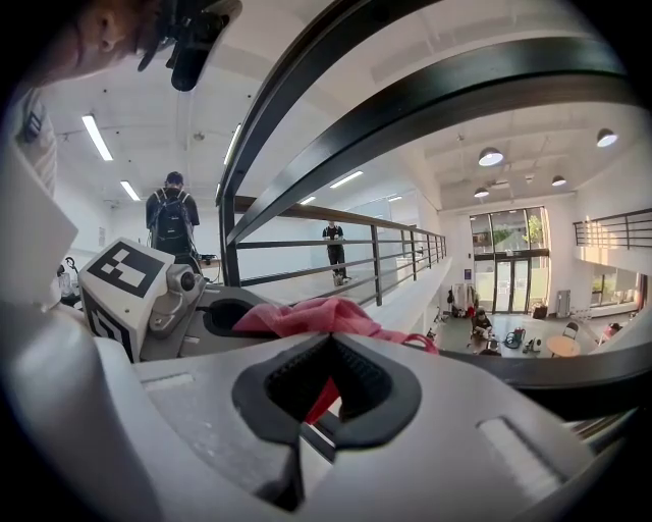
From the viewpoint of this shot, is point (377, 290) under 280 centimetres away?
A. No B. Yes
B
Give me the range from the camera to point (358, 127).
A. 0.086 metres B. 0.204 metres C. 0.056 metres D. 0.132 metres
A
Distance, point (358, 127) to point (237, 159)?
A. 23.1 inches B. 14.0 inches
B
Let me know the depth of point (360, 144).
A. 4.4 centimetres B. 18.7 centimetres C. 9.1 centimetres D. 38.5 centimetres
C
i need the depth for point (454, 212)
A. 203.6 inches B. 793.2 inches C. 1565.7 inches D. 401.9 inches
A
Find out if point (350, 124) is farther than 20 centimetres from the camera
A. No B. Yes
A
